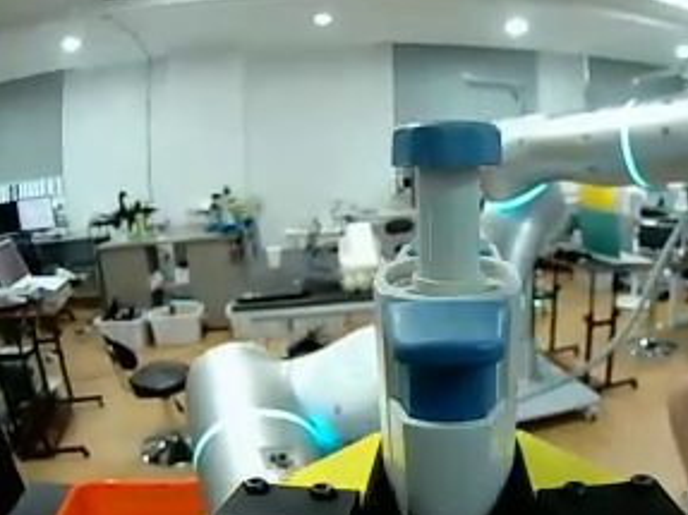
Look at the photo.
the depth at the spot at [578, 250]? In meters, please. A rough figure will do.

I'd say 2.50 meters.

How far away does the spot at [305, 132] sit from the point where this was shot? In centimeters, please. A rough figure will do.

509 centimeters.

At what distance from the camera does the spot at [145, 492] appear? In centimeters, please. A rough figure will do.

Around 58 centimeters.

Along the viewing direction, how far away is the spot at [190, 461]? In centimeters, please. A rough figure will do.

Roughly 214 centimeters from the viewpoint.

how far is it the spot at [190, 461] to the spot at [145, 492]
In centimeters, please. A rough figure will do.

They're about 175 centimeters apart.

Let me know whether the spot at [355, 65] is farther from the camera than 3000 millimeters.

yes

